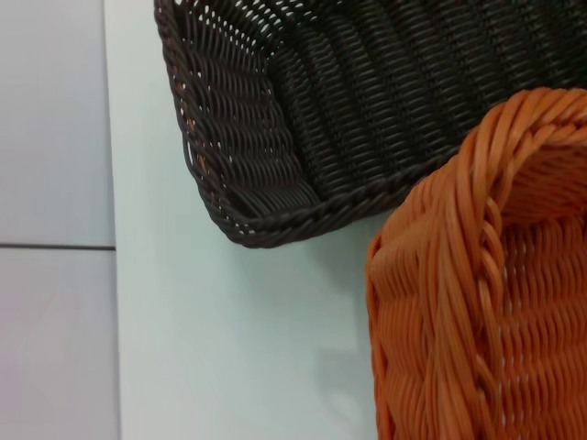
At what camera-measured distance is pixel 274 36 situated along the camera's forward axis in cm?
41.5

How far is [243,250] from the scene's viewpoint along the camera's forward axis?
0.428 m

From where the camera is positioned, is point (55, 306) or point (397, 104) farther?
point (55, 306)

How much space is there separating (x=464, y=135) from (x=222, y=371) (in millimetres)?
246

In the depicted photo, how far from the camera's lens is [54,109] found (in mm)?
444

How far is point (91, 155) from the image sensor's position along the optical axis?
1.554 ft

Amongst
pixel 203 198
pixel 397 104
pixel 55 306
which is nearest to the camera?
pixel 203 198

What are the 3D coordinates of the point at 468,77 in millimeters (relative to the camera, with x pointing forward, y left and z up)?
(353, -113, 91)

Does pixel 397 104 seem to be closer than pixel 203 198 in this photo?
No

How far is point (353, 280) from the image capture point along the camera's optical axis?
38.5cm

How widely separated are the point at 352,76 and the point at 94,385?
311mm

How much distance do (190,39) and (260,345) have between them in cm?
22.0

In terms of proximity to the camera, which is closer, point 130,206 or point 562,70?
point 562,70

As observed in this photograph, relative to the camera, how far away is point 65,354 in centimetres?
42.8

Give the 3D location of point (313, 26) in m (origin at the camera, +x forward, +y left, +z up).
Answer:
(0.404, -0.019, 0.141)

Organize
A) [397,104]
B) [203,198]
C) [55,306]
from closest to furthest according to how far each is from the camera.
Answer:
[203,198], [397,104], [55,306]

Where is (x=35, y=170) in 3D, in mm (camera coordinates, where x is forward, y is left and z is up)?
(421, 188, 39)

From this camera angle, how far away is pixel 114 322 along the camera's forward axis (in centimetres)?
47.8

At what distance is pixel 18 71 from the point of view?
420 millimetres

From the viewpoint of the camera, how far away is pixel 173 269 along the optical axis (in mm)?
456

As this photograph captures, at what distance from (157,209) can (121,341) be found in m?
0.117

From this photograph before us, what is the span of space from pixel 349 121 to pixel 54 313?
0.261m

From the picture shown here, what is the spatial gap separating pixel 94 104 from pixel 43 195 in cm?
10.2
